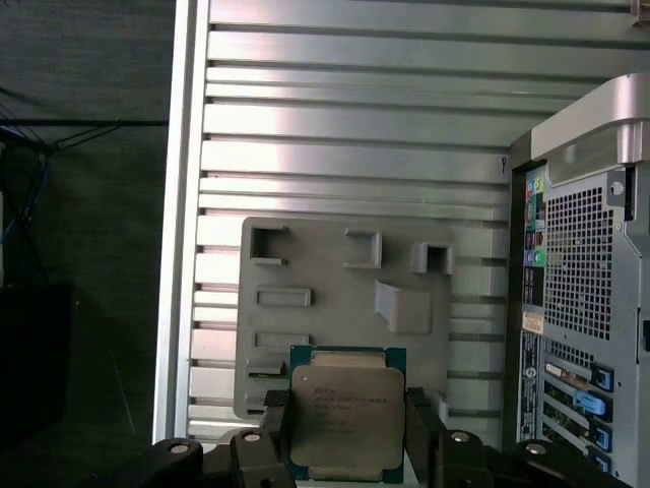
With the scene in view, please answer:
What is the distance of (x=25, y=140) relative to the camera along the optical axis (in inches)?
43.46

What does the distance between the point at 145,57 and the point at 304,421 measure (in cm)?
146.1

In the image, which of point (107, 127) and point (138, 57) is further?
point (138, 57)

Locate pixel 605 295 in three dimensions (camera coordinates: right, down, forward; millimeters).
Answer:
(201, 34, 284)

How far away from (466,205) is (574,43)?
21.4cm

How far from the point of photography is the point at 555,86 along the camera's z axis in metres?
0.428

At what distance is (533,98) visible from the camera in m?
0.428

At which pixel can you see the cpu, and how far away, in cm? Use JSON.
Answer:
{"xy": [344, 431], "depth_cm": 15.1}

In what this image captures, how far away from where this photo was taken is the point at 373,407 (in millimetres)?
151

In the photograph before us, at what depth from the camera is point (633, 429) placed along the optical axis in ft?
0.831

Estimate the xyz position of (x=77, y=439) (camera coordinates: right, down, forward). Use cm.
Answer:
(-77.2, 60.2, 125.4)

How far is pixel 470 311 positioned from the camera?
423 mm

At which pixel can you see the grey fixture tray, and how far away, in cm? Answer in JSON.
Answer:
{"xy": [336, 263], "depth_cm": 41.8}

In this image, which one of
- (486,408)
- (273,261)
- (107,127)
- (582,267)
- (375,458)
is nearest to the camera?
(375,458)

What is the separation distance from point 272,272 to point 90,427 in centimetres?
120.4

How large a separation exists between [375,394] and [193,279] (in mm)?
318

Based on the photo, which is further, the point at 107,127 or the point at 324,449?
the point at 107,127

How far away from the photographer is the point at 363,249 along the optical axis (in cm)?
41.8

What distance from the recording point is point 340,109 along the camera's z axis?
16.92 inches
